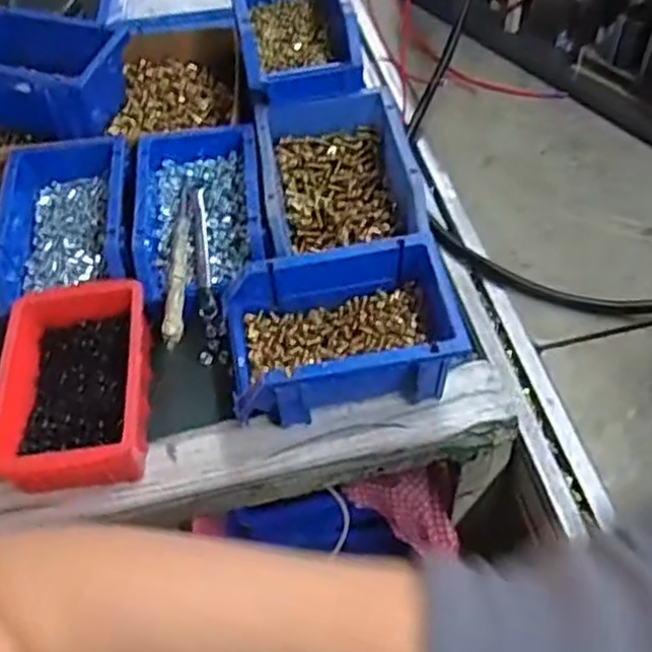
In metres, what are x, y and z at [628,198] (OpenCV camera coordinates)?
(0.282, -0.119, 0.660)

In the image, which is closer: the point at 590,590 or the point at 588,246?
the point at 590,590

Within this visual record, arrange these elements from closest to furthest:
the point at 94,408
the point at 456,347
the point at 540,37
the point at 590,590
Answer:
1. the point at 590,590
2. the point at 456,347
3. the point at 94,408
4. the point at 540,37

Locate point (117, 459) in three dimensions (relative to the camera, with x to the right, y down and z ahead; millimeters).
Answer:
(-133, 85, 453)

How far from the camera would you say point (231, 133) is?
0.621m

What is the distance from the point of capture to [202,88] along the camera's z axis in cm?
69.1

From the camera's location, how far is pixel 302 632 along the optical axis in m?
0.285

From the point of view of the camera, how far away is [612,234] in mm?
634

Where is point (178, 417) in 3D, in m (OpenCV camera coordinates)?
(-0.110, 0.068, 0.533)

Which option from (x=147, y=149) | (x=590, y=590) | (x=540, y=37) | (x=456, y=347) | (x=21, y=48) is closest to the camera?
(x=590, y=590)

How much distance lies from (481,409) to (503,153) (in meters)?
0.305

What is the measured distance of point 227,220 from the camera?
597 millimetres

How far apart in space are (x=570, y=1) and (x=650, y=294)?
375 millimetres

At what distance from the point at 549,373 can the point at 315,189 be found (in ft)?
0.825

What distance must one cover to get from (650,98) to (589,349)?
31.9 centimetres

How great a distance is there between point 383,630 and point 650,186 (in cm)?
54.8

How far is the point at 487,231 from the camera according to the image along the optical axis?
64.3 centimetres

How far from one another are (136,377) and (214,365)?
0.282 feet

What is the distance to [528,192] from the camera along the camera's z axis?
66.4cm

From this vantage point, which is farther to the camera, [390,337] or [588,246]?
[588,246]

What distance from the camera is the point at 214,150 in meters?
0.627

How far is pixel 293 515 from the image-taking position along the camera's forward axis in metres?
0.660
